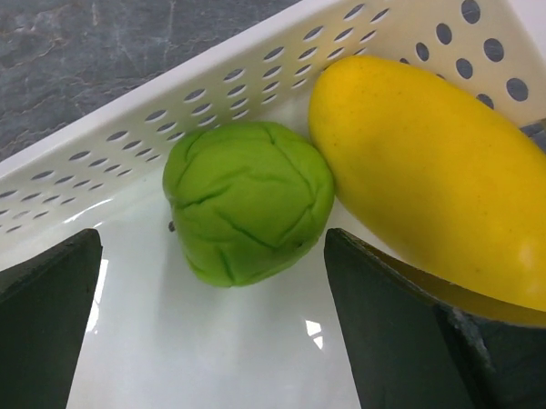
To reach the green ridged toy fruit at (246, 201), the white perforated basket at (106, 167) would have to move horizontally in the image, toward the right.
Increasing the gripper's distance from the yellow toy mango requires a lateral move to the left.
